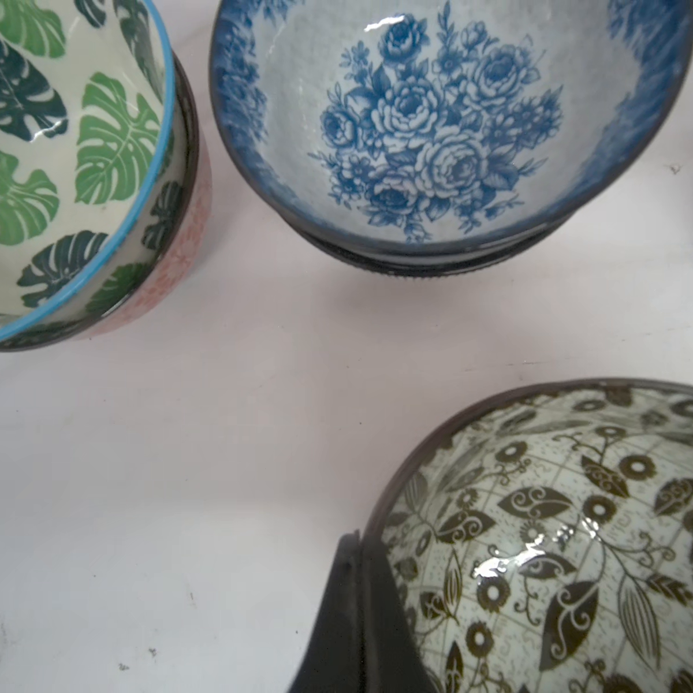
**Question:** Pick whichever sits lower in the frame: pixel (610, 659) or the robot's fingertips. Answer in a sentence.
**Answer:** Pixel (610, 659) is lower in the frame.

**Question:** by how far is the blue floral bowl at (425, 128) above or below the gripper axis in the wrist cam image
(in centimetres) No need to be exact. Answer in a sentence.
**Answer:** Seen from the wrist camera, the blue floral bowl at (425, 128) sits off the gripper axis vertically, at 9 cm up.

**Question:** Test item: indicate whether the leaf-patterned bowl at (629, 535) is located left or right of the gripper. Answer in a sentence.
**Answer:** To line up with the leaf-patterned bowl at (629, 535), the gripper must shift right.

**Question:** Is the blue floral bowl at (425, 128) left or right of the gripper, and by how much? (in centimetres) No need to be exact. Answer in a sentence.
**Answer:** The sideways correction needed to align the end effector with the blue floral bowl at (425, 128) is 2 cm to the right.

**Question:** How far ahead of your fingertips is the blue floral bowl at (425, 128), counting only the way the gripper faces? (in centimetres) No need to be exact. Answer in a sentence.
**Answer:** To be level with the blue floral bowl at (425, 128), the gripper must still advance 10 cm.

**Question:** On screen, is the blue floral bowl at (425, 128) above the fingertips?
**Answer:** Yes.

